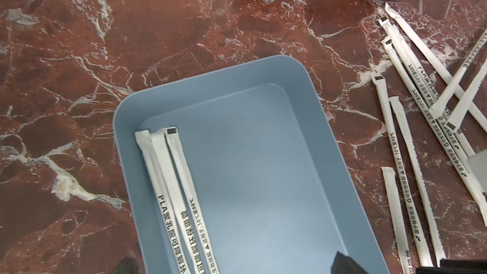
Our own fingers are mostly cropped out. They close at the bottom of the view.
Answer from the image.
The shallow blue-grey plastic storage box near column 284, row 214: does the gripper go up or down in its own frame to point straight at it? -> Down.
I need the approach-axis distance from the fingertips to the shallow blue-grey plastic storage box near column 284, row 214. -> Around 105 millimetres.
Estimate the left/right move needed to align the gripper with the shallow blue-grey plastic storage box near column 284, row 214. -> Right 48 millimetres.
